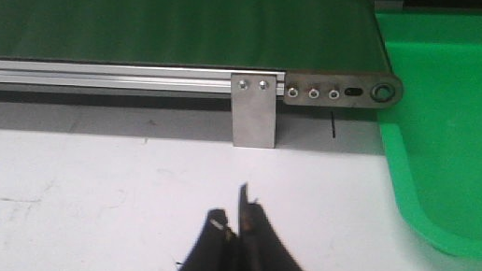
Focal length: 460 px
Work out how far left or right the green bin seen at (464, 146) is from the claw. Report lengths in inches. Answer in a sentence.

In the left-right direction, the green bin seen at (464, 146) is displaced from the claw by 7.1 in right.

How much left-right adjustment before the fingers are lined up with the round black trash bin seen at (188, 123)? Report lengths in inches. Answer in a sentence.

I can't find the round black trash bin in this picture.

